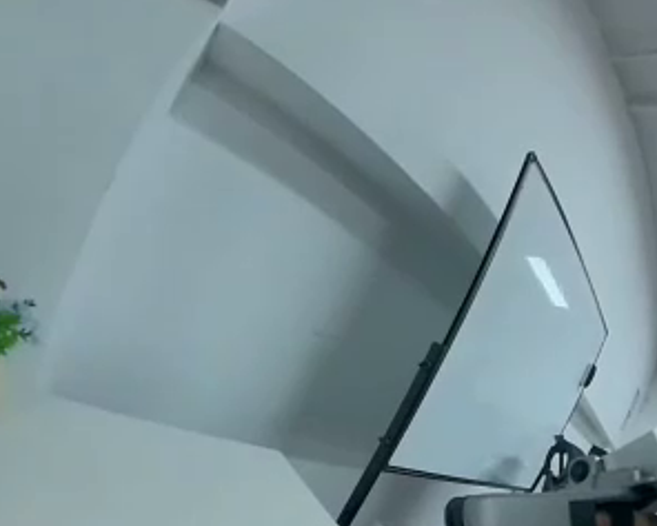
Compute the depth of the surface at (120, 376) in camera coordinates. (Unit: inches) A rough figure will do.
26 inches
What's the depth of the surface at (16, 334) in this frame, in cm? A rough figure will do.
36 centimetres
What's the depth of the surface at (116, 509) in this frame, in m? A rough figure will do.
0.27 metres
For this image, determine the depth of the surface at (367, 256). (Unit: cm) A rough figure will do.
98 centimetres
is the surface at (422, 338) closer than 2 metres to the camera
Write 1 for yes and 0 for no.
1
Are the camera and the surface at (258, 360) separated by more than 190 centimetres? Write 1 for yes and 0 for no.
0
